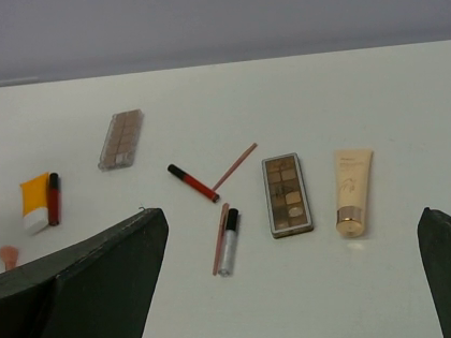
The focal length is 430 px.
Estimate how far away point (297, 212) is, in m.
0.531
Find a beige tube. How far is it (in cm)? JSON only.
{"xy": [351, 161], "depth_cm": 56.5}
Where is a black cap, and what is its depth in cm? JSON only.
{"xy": [232, 220], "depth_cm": 53.7}
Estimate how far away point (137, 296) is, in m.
0.122
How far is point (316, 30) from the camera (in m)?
0.779
